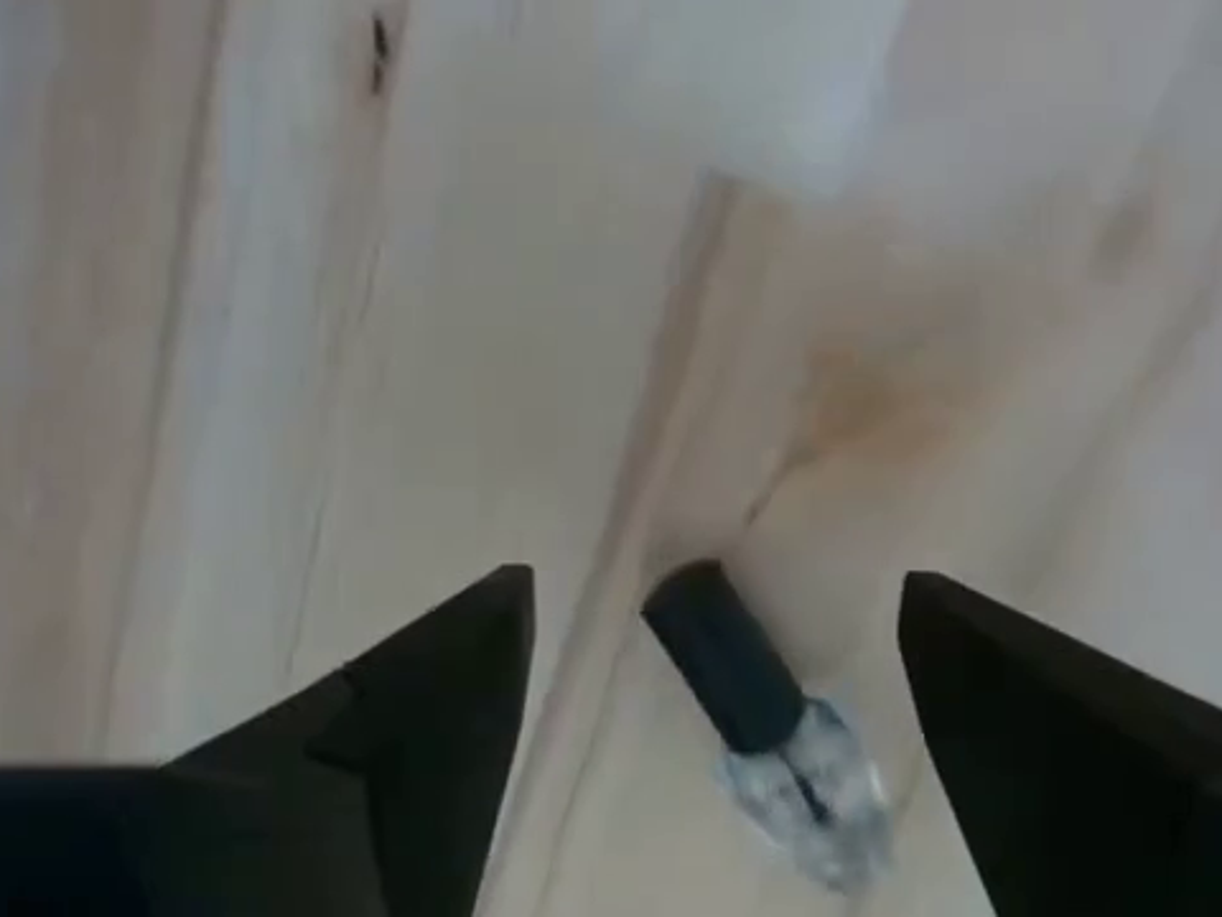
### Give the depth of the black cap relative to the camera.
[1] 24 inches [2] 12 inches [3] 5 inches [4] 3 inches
3

